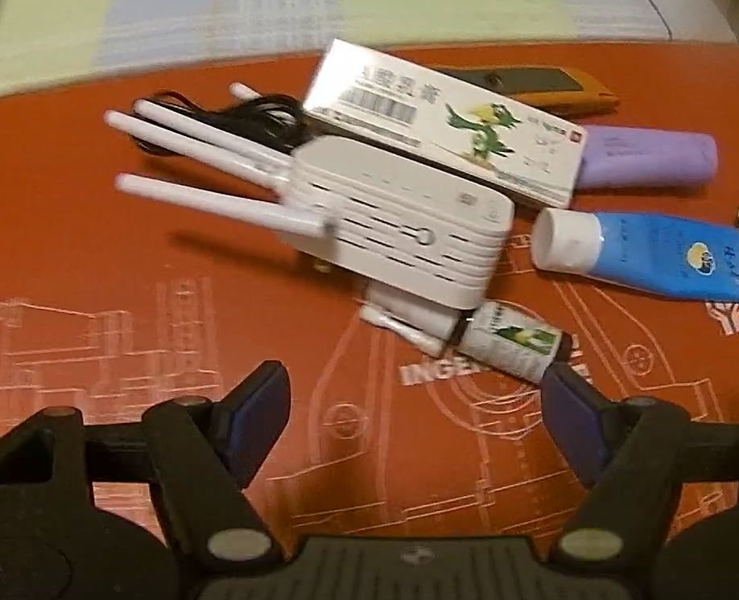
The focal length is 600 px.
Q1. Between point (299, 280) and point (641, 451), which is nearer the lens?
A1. point (641, 451)

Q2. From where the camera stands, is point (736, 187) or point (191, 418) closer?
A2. point (191, 418)

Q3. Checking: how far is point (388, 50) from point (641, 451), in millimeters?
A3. roughly 293 millimeters

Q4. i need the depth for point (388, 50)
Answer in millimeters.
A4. roughly 321 millimeters

